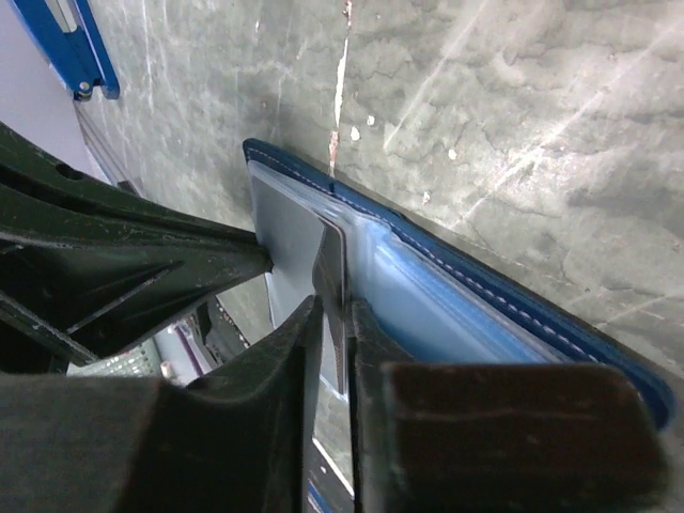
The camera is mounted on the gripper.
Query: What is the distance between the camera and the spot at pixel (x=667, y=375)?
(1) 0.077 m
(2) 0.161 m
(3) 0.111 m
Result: 1
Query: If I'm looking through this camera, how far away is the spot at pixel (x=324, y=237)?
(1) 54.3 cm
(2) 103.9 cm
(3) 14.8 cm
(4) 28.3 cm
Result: 3
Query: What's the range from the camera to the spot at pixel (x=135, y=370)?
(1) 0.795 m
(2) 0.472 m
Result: 1
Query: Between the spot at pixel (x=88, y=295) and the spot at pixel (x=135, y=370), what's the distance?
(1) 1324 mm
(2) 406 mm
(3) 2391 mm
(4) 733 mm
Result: 4
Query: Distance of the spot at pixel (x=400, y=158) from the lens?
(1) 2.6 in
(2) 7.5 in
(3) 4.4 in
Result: 3
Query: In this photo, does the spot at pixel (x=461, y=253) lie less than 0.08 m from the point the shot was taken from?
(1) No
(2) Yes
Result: 1
